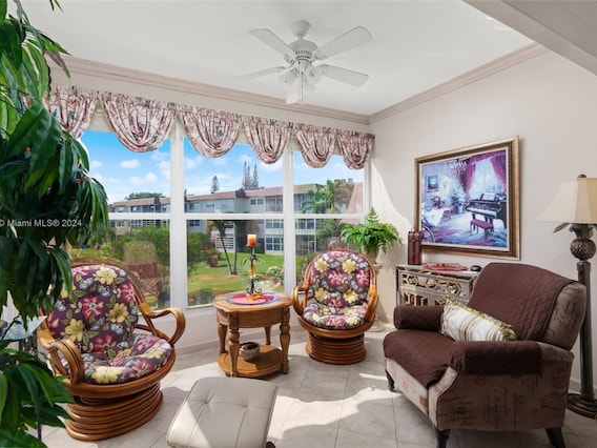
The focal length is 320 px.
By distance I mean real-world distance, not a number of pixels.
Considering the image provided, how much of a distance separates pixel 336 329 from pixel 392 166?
2298 mm

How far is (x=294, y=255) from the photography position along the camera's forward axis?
405 cm

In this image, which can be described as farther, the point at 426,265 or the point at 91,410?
the point at 426,265

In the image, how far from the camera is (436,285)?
3158mm

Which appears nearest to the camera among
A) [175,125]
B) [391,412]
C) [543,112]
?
[391,412]

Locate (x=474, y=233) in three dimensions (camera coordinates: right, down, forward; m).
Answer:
(1.73, 0.10, 3.21)

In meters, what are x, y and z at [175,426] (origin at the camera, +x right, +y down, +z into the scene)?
(-0.60, 0.98, 1.51)

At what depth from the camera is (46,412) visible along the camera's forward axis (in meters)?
0.76

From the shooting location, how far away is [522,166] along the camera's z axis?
2.87 meters

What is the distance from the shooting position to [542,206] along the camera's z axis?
2.74 meters

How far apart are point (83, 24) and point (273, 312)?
2.62 meters

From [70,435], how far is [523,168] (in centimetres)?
397

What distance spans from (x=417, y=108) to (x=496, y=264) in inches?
83.6

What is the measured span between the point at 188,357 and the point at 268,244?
1.51 m

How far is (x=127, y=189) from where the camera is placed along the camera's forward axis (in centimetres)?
311

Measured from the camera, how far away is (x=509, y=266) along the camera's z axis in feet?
7.93

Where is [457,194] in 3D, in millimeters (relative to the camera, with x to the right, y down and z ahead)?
(1638, -310, 3354)

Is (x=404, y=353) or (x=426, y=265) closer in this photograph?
(x=404, y=353)

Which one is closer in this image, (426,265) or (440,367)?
(440,367)

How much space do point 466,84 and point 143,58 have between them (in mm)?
3106

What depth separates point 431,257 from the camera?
3676 mm

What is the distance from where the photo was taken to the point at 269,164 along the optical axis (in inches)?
150

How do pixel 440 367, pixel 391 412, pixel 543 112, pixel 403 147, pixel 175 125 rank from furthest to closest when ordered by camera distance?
pixel 403 147 → pixel 175 125 → pixel 543 112 → pixel 391 412 → pixel 440 367
